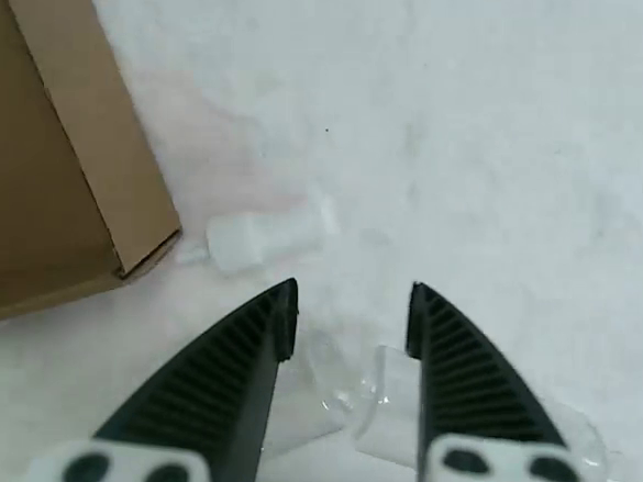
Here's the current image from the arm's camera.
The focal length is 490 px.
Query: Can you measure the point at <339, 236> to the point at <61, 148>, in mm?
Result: 117 mm
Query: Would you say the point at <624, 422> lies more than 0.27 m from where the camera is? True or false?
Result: false
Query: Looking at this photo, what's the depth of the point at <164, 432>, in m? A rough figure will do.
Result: 0.09 m
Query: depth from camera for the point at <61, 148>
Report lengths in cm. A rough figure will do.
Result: 20 cm
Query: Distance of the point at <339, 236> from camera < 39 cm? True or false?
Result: true
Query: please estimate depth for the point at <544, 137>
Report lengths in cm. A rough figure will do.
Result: 18 cm
